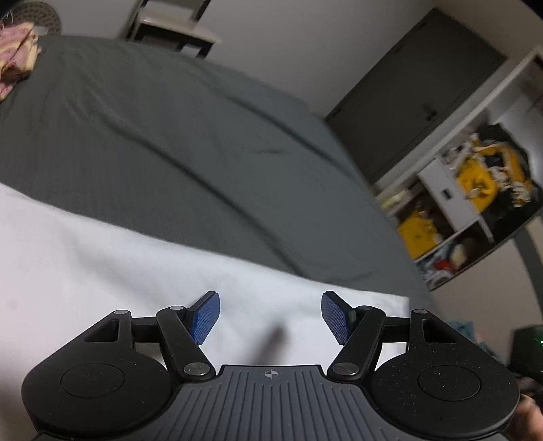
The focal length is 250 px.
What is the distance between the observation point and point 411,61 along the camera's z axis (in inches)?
69.75

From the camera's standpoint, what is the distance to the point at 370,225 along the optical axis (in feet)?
1.390

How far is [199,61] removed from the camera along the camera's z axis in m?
0.419

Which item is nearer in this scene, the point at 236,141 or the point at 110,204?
the point at 110,204

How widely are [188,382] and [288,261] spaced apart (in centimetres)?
19.0

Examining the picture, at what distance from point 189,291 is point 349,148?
2593 mm

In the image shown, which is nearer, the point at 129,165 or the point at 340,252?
the point at 129,165

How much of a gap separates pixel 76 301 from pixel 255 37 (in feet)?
6.351

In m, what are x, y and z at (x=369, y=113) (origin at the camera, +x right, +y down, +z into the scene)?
(1.004, -1.258, 2.207)

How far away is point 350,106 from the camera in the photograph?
7.652 feet

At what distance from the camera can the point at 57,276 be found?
0.355 ft

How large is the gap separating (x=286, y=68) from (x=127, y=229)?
213.3 cm

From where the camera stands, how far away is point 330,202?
0.375m

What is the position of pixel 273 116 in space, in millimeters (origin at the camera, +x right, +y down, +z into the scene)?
(6, -229, 441)

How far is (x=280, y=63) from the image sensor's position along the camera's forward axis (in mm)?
1692

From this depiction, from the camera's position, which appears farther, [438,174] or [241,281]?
[438,174]

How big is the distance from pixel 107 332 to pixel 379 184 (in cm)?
249.2

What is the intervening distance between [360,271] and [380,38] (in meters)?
2.600

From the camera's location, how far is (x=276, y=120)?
0.437m

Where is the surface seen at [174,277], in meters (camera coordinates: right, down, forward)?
(-0.064, 0.026, 0.159)

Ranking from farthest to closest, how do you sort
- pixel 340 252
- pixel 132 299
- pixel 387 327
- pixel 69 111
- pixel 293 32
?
pixel 293 32 > pixel 340 252 > pixel 69 111 > pixel 132 299 > pixel 387 327

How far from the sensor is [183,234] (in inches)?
7.35

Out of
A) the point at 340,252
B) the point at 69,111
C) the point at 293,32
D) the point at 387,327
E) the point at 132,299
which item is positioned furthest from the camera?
the point at 293,32
